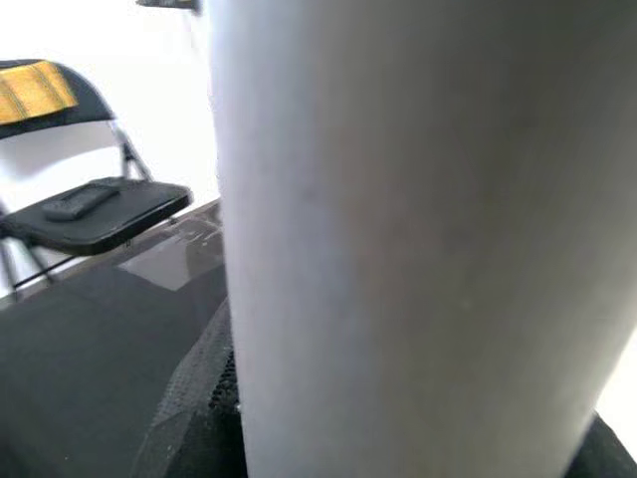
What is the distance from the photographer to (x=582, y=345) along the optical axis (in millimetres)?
52

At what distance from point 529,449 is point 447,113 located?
0.170 ft

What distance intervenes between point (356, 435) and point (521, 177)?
43 mm

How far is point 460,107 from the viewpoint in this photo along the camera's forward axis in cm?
4.1

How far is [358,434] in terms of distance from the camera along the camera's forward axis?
0.197ft

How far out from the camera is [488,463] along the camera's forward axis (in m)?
0.061

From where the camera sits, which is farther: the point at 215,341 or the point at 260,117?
the point at 215,341

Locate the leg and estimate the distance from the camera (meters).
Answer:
[418, 239], 0.047 meters

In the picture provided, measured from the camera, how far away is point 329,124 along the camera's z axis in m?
0.043

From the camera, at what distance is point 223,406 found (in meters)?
0.064

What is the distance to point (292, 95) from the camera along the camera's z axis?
1.67 inches

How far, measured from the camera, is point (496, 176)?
0.044 metres

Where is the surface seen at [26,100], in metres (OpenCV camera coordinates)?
(-0.675, -0.308, 0.924)

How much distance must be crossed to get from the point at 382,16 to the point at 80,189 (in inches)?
44.98

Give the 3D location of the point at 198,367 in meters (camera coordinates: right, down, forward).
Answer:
(-0.020, 0.022, 0.065)

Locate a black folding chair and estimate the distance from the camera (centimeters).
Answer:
[123,210], 97.0 centimeters

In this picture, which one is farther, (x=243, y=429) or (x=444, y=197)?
(x=243, y=429)
